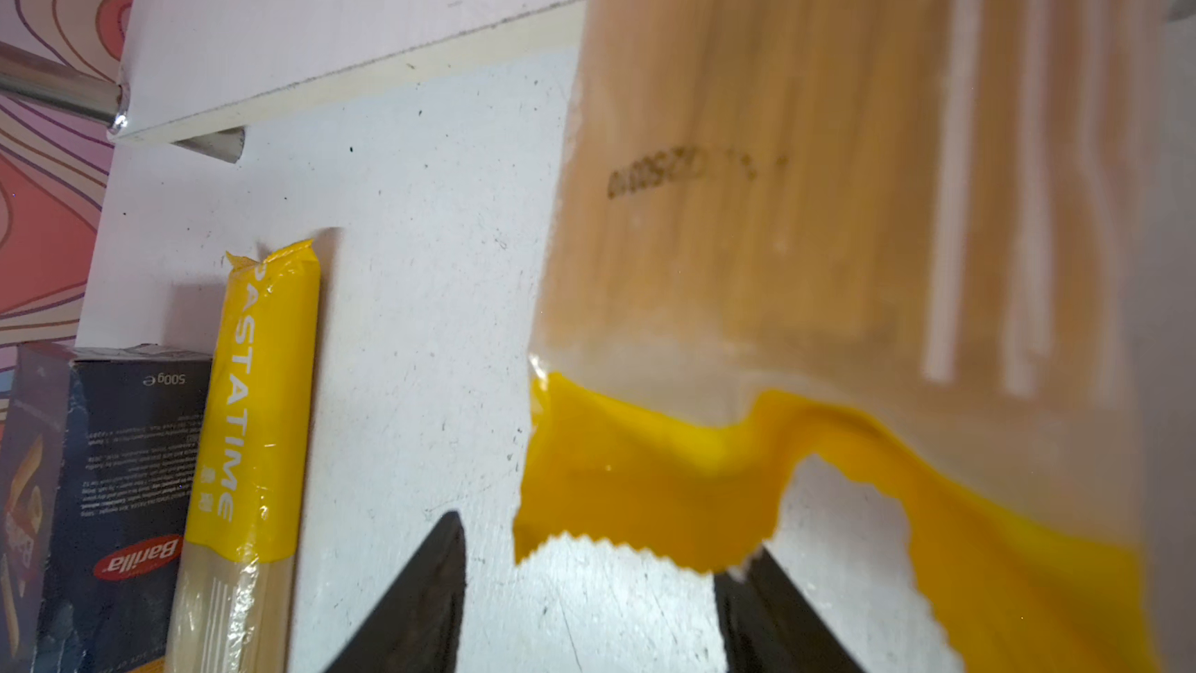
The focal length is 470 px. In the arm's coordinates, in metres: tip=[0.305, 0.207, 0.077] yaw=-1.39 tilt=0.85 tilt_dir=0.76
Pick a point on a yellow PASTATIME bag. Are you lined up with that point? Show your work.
Yellow PASTATIME bag: pixel (234, 587)
Where the gripper would land if lowered straight down: (681, 475)
Offset right in the image ≈ -0.223 m
Offset up in the image ≈ -0.066 m
Image right, in the arm's axes = (cos(yaw), sin(yaw)) = (cos(-1.39), sin(-1.39)) = (0.180, -0.984)
Image up, in the arm's axes = (-sin(yaw), cos(yaw)) = (0.984, 0.180)
Move = offset right · image right + offset up · image up = -0.223 · (0.180, -0.984) + (-0.066) · (0.984, 0.180) = (-0.105, 0.208) m
New position = tip + move = (0.305, 0.207) + (-0.105, 0.208) = (0.200, 0.415) m
Distance to move = √((-0.105)² + 0.208²) = 0.233 m
Lined up (within 0.02 m)? 0.233 ≥ 0.02, so no
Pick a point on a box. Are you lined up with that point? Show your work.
Box: pixel (100, 445)
Where the gripper would land if lowered straight down: (681, 475)
Offset right in the image ≈ -0.288 m
Offset up in the image ≈ -0.003 m
Image right, in the arm's axes = (cos(yaw), sin(yaw)) = (cos(-1.39), sin(-1.39)) = (0.180, -0.984)
Image up, in the arm's axes = (-sin(yaw), cos(yaw)) = (0.984, 0.180)
Move = offset right · image right + offset up · image up = -0.288 · (0.180, -0.984) + (-0.003) · (0.984, 0.180) = (-0.055, 0.283) m
New position = tip + move = (0.305, 0.207) + (-0.055, 0.283) = (0.250, 0.490) m
Distance to move = √((-0.055)² + 0.283²) = 0.288 m
Lined up (within 0.02 m)? 0.288 ≥ 0.02, so no
